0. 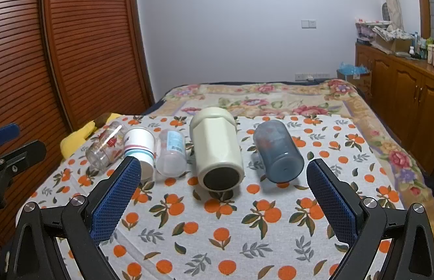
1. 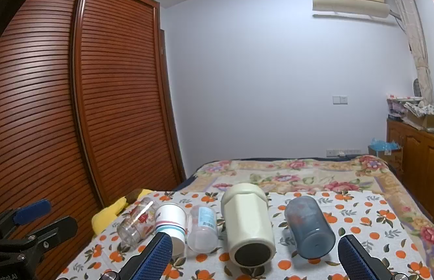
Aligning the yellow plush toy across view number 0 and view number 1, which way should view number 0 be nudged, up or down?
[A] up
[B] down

[B]

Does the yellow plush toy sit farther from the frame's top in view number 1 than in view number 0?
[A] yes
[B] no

[A]

